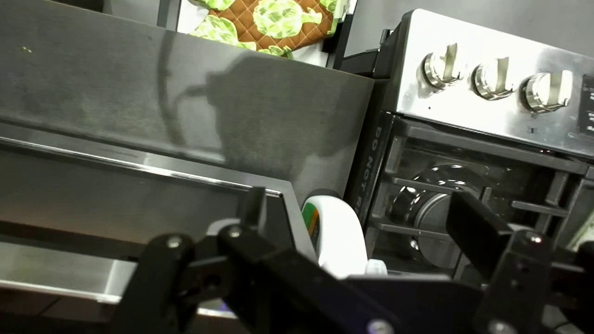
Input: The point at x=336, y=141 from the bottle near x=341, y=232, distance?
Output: Somewhere around 152 millimeters.
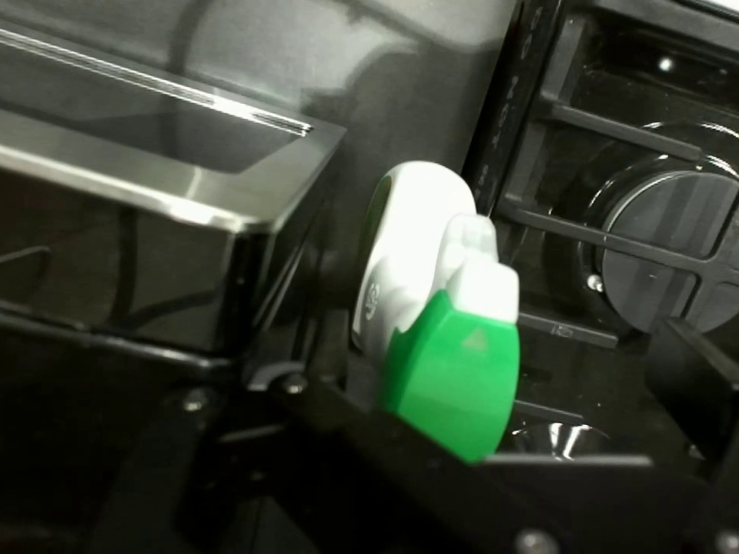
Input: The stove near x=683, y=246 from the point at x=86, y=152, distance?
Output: Somewhere around 351 millimeters.
